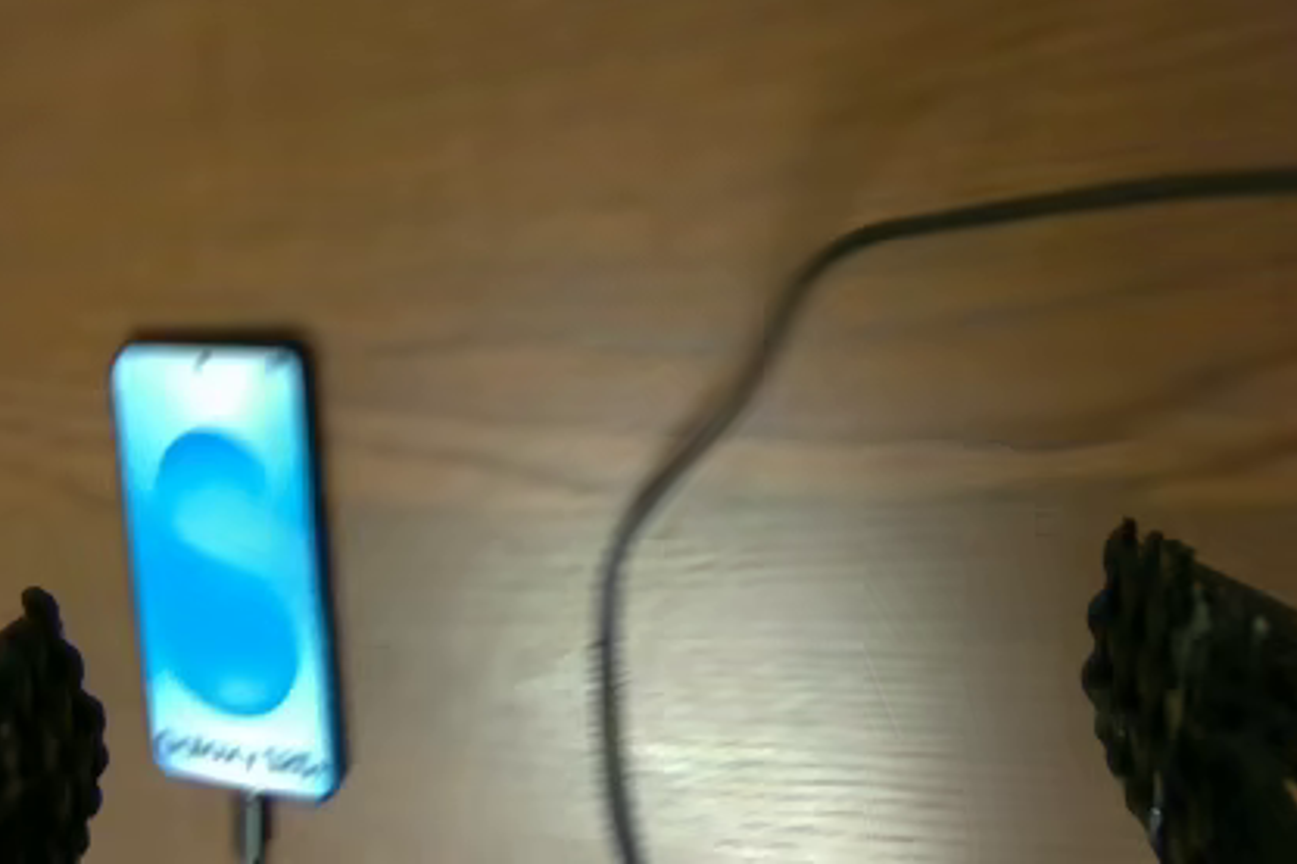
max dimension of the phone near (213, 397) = 16 cm.
